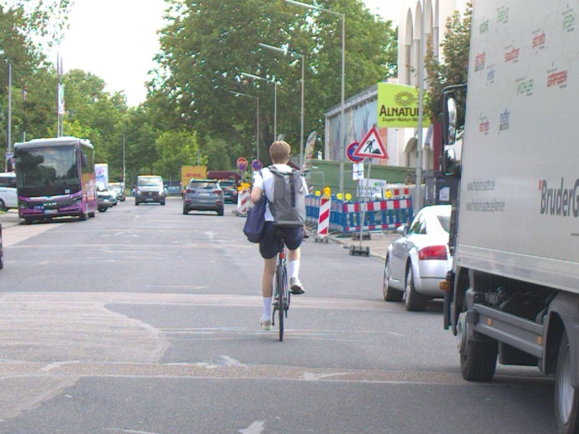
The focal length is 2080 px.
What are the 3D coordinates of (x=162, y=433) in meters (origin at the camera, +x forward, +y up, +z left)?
(12.18, -1.26, 0.75)

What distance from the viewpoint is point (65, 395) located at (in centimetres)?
1427

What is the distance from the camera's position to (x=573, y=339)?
12604 mm

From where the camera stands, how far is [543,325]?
13101mm

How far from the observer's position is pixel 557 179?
1246cm

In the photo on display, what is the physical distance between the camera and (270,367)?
16697mm

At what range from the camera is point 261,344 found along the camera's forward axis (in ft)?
62.1

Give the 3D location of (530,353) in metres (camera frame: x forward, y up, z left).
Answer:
(14.80, -0.96, -1.70)

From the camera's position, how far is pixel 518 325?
1442 cm

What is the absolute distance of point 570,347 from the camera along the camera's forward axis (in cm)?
1260

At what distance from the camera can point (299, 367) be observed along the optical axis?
1666cm
